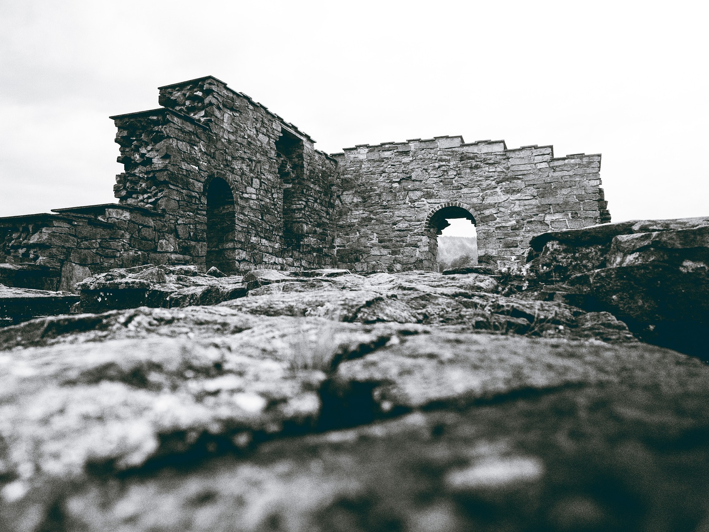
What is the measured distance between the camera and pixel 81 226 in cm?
528

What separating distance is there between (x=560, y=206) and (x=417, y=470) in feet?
34.2

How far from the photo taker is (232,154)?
8.05 meters

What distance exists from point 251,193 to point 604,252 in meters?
7.08

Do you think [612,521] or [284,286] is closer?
[612,521]

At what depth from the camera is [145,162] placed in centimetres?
671

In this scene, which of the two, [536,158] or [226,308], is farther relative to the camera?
[536,158]

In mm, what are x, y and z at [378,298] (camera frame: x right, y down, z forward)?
(120, 164, 2118)

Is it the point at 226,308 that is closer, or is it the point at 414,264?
the point at 226,308

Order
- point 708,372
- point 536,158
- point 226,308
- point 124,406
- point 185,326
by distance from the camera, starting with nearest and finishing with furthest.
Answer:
point 124,406
point 708,372
point 185,326
point 226,308
point 536,158

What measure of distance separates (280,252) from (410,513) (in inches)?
363

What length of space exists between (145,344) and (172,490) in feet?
1.70

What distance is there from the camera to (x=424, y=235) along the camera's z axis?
10.5 metres

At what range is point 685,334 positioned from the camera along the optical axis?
2.19 metres

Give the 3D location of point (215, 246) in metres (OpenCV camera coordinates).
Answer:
(-2.70, -0.39, 8.00)

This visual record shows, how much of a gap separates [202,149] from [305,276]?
181 inches

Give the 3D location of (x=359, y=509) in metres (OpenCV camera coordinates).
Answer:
(0.01, 0.31, 0.53)

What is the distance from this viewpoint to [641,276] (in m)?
2.29

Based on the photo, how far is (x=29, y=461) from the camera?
0.72m

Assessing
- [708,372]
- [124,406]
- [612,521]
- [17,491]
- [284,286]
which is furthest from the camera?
[284,286]

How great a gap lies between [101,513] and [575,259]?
294cm

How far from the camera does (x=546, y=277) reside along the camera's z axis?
291 cm

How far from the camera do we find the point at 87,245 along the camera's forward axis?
209 inches
